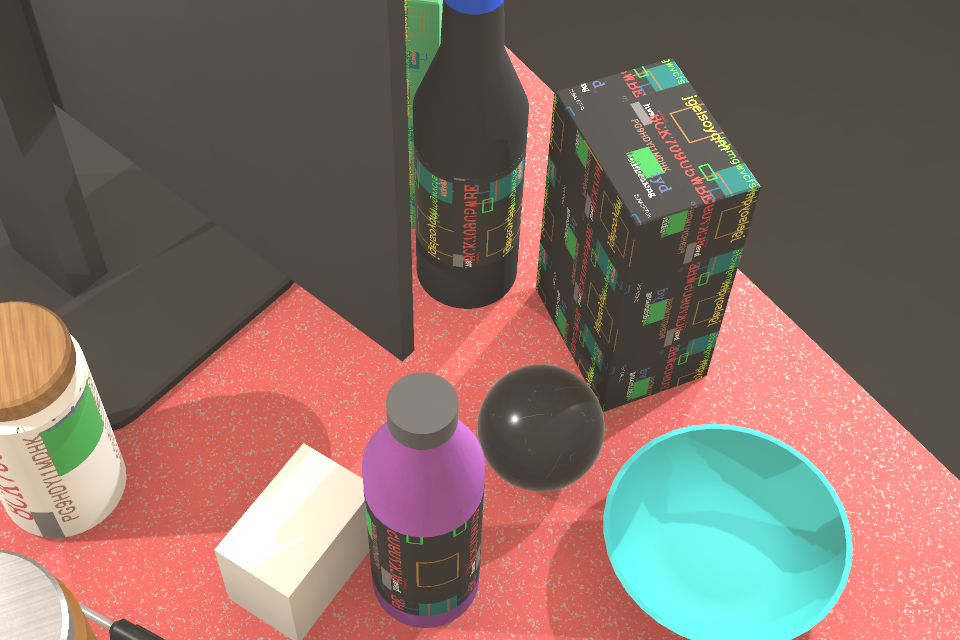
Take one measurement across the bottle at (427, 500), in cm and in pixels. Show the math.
True size ≈ 5.2 cm
Endpoints: (365, 500), (483, 500)
Size in pixels = 483 - 365 = 118 px
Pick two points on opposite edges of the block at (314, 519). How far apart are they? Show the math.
True size ≈ 8.7 cm
Endpoints: (246, 609), (351, 472)
Size in pixels = sqrt((351 - 246)^2 + (609 - 472)^2) = 173 px
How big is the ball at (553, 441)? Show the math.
True size ≈ 6.5 cm
Endpoints: (495, 383), (585, 473)
Size in pixels = sqrt((585 - 495)^2 + (473 - 383)^2) = 127 px
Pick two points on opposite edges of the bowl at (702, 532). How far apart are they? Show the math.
True size ≈ 12.5 cm
Endpoints: (604, 532), (850, 532)
Size in pixels = 850 - 604 = 246 px
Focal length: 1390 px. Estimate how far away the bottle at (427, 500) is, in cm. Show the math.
Depth = focal length * true size / size in pixels = 1390 * 5.2 / 118 = 61.3 cm
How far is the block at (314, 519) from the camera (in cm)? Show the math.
Depth = focal length * true size / size in pixels = 1390 * 8.7 / 173 = 69.9 cm
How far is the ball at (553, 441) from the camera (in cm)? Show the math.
Depth = focal length * true size / size in pixels = 1390 * 6.5 / 127 = 71.1 cm
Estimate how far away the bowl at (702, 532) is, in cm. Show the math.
Depth = focal length * true size / size in pixels = 1390 * 12.5 / 246 = 70.6 cm
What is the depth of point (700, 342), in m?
0.75
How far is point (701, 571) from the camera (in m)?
0.71
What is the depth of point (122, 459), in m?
0.73
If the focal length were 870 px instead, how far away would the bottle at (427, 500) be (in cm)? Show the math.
Depth = focal length * true size / size in pixels = 870 * 5.2 / 118 = 38.3 cm
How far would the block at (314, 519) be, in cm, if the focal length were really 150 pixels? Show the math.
Depth = focal length * true size / size in pixels = 150 * 8.7 / 173 = 7.5 cm
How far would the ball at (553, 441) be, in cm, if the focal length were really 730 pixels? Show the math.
Depth = focal length * true size / size in pixels = 730 * 6.5 / 127 = 37.4 cm
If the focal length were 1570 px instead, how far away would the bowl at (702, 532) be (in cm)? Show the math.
Depth = focal length * true size / size in pixels = 1570 * 12.5 / 246 = 79.8 cm
